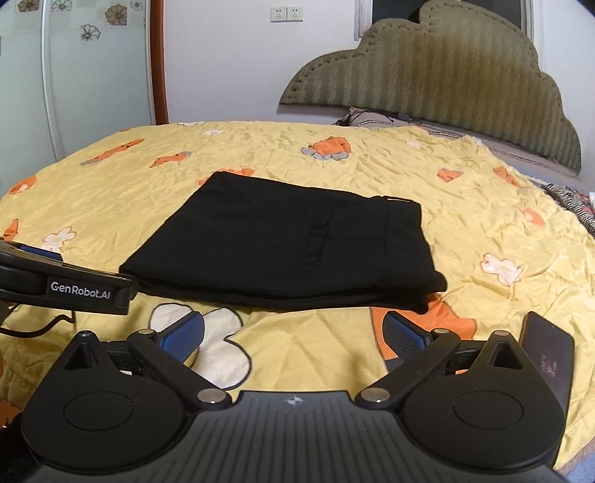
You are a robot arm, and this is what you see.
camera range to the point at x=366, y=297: 21.3 centimetres
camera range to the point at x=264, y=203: 31.4 centimetres
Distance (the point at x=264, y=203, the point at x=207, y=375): 20.2 centimetres
